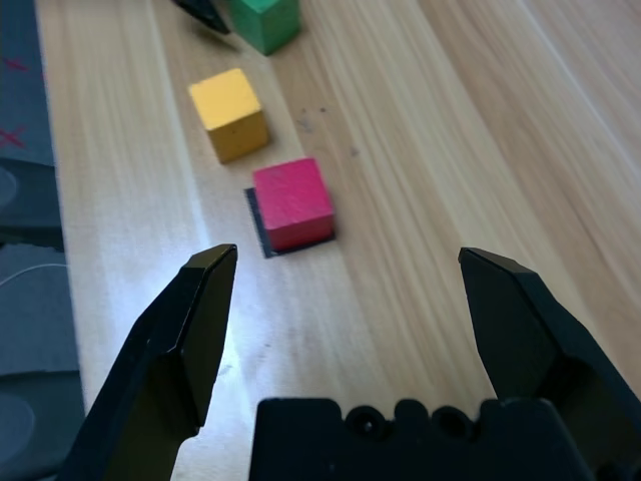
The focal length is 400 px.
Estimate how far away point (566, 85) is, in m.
0.310
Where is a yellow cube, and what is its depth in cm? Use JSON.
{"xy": [227, 105], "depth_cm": 25.4}
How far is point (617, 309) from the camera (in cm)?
24.6
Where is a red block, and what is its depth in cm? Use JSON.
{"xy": [294, 205], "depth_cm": 23.1}
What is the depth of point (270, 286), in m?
0.252
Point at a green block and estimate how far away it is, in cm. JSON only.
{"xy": [267, 24], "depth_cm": 29.5}
